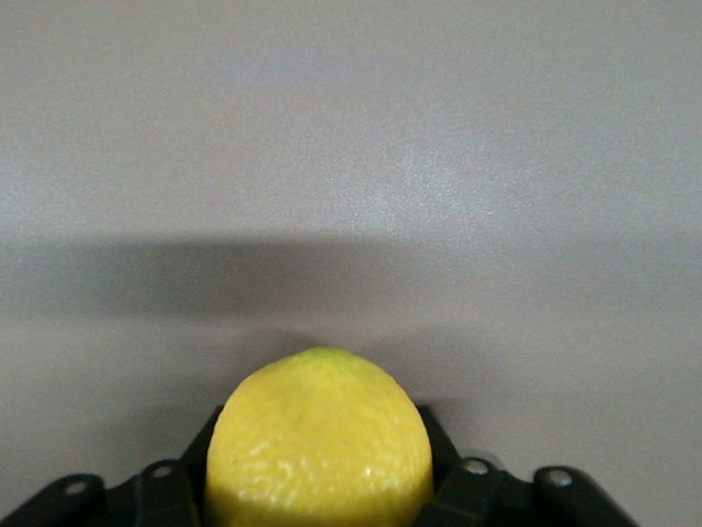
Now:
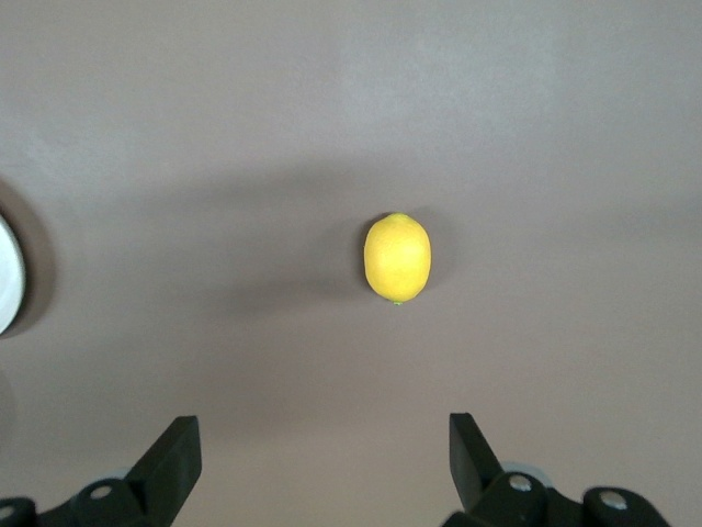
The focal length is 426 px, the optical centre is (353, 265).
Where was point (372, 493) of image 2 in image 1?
out of view
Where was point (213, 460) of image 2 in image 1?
out of view
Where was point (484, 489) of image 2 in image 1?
on the gripper
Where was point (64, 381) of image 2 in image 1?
out of view
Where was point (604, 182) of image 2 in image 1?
out of view
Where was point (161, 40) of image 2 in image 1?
out of view
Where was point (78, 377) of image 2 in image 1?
out of view
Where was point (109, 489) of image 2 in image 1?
on the gripper
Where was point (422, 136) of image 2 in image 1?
[412, 114]
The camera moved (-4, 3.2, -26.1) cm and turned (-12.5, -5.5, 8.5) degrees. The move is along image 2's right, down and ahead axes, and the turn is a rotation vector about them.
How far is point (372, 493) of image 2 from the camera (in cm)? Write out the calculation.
In image 1: out of view, so can't triangulate
Depth ~ 50.3 cm
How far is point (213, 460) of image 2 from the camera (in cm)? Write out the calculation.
In image 1: out of view, so can't triangulate
Depth ~ 49.5 cm
